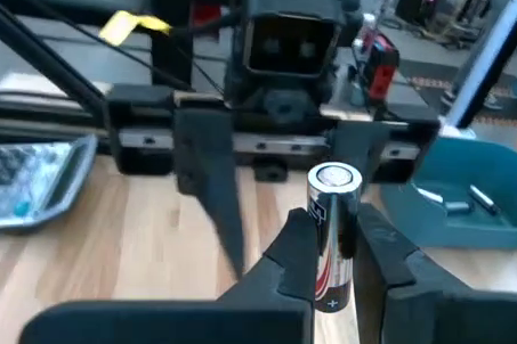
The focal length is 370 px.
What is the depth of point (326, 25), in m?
0.167
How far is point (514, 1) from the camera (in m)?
2.066
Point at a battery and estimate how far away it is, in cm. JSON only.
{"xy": [336, 178], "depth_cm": 9.7}
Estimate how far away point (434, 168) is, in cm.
52.8
